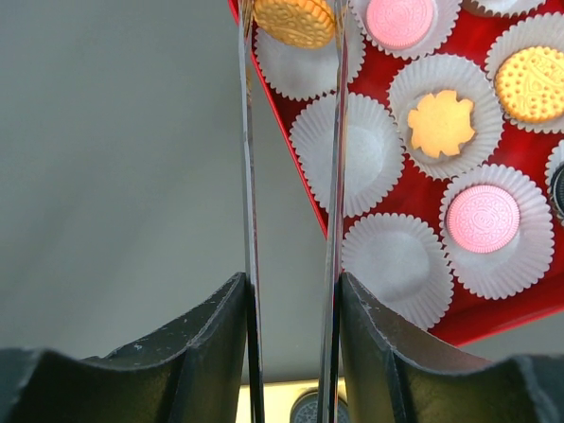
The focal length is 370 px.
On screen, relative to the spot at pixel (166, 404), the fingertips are higher.
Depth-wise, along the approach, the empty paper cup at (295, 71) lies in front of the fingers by 0.15 meters.
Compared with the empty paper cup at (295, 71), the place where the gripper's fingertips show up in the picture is lower.
